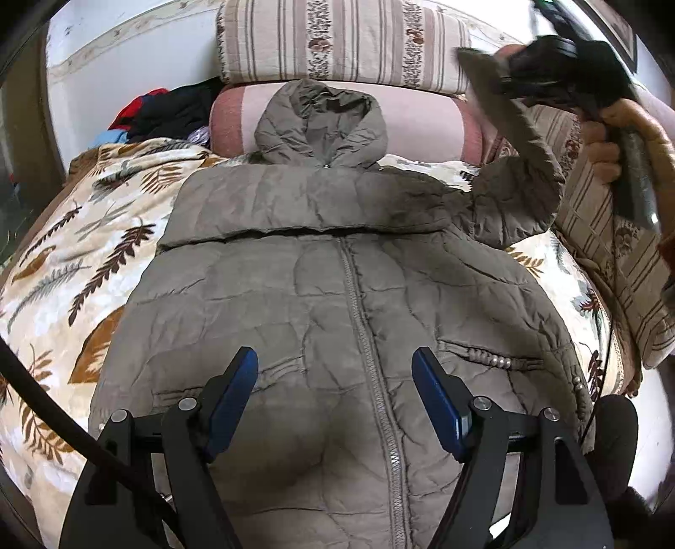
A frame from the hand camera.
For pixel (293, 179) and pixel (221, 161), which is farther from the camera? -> Between pixel (293, 179) and pixel (221, 161), the one lying at greater depth is pixel (221, 161).
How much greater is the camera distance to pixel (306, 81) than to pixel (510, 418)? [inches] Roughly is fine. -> Pixel (306, 81) sits deeper in the scene than pixel (510, 418), by 15 inches.
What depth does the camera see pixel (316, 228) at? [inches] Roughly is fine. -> Pixel (316, 228) appears at a camera distance of 13 inches.
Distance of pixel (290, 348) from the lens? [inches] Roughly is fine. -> Along the camera's viewing axis, pixel (290, 348) is 8 inches out.
